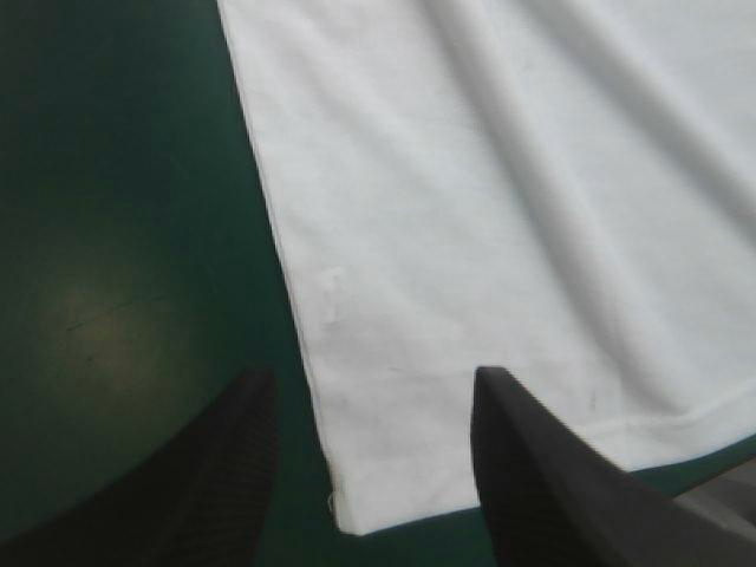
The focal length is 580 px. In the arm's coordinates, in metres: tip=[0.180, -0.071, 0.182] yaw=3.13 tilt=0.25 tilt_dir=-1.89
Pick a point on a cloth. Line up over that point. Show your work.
Cloth: at (510, 183)
Where the gripper would land: (355, 302)
Offset right in the picture ≈ 0.063 m
Offset up in the picture ≈ 0.045 m
Picture right, in the arm's axes = (cos(yaw), sin(yaw)) = (cos(3.13), sin(3.13)) = (-1.000, 0.012)
Picture up, in the arm's axes = (-sin(yaw), cos(yaw)) = (-0.012, -1.000)
Move = offset right * picture right + offset up * picture up = 0.063 * (-1.000, 0.012) + 0.045 * (-0.012, -1.000) = (-0.064, -0.044) m
New position = tip + move = (0.180, -0.071) + (-0.064, -0.044) = (0.116, -0.115) m
Distance to move = sqrt((-0.064)^2 + (-0.044)^2) = 0.078 m
Lined up to begin with (within 0.02 m)? 0.078 >= 0.02, so no
